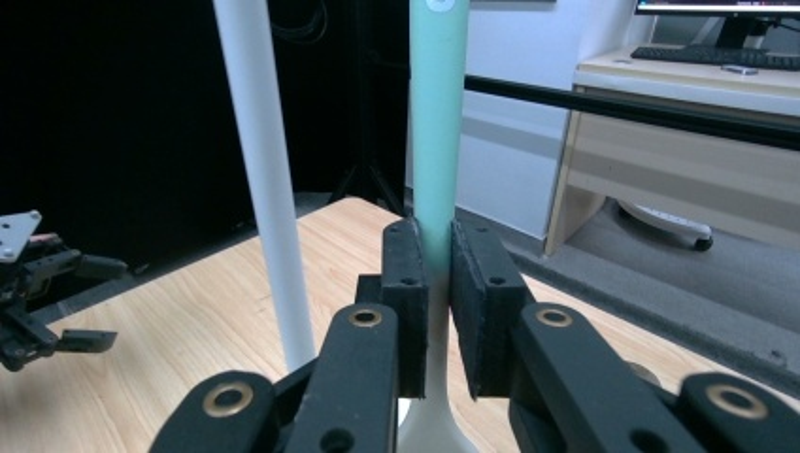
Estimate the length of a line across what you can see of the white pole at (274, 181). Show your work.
Real size ≈ 1.8 cm
Endpoints: (250, 186), (289, 179)
Apparent size = sqrt((289 - 250)^2 + (186 - 179)^2) = 40 px
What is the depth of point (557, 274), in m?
1.544
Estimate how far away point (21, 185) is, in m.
1.209
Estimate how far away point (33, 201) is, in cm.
124.1
